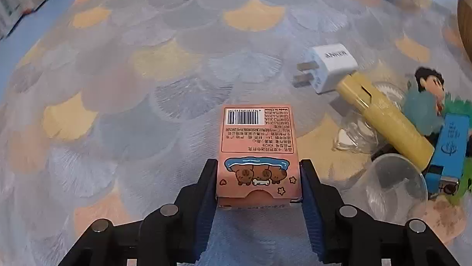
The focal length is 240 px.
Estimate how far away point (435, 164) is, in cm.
11.1
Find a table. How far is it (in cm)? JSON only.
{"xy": [190, 32], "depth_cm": 19.8}
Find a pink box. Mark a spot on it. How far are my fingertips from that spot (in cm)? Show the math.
Where the fingertips would meet: pixel (257, 166), depth ≈ 13.1 cm
Pink box: pixel (258, 152), depth ≈ 11.3 cm
Forward = object depth - fingertip depth = 11.3 - 13.1 = -1.8 cm
Right of the fingertips ≈ 0.1 cm
Down from the fingertips ≈ -1.2 cm
Straight-line distance = √(forward² + right² + down²) = √((-1.8)² + 0.1² + (-1.2)²) = 2.2 cm
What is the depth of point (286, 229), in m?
0.11
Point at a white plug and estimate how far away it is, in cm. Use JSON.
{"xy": [327, 69], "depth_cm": 15.1}
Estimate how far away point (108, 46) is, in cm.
18.0
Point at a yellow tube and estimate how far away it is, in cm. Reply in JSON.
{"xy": [383, 117], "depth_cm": 12.9}
